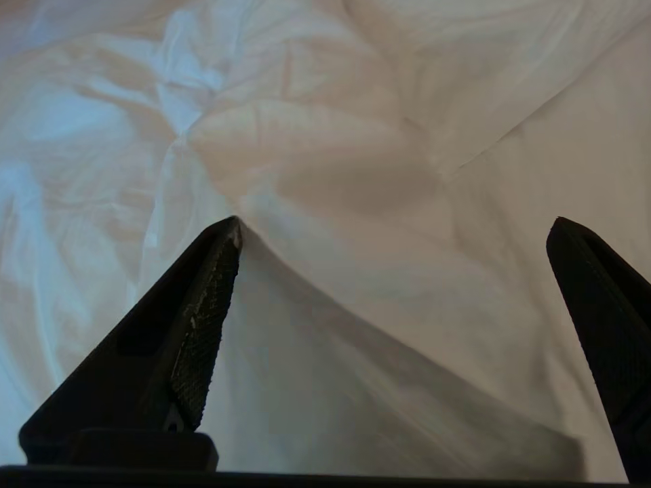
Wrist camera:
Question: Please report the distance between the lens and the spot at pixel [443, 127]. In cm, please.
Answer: About 35.7 centimeters from the camera.

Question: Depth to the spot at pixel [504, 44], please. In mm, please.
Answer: Estimated at 356 millimeters.

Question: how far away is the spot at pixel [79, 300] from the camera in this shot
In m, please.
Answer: The depth is 0.375 meters.

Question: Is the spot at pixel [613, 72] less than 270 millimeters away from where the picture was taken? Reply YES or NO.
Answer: NO

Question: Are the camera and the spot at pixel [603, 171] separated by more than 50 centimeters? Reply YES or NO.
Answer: NO

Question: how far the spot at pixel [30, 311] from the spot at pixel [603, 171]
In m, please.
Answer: Best guess: 0.480 meters.

